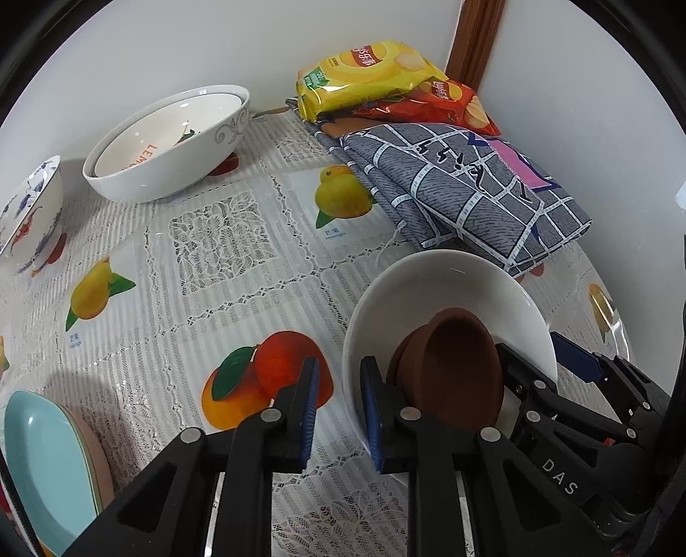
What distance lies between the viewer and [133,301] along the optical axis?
15.9cm

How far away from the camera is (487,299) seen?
0.450ft

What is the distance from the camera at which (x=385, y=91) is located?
0.234m

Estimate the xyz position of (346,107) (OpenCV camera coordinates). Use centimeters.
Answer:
(0.9, -23.4, 26.2)

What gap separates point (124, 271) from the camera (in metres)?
0.167

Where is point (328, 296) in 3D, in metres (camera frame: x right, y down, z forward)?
(-0.007, -0.001, 0.178)

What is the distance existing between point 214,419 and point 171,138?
0.323 meters

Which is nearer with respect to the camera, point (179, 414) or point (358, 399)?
point (358, 399)

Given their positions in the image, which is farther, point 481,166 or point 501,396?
point 481,166

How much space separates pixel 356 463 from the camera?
132mm

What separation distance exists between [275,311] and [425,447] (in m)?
0.131

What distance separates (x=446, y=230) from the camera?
0.188 metres

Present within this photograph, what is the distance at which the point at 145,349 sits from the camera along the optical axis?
146 millimetres

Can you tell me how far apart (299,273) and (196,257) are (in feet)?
0.275

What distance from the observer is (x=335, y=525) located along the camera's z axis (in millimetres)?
112

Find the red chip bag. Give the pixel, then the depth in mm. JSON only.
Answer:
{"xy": [446, 103], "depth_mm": 253}

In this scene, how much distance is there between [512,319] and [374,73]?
0.964 feet

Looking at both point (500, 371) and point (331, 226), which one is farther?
point (331, 226)
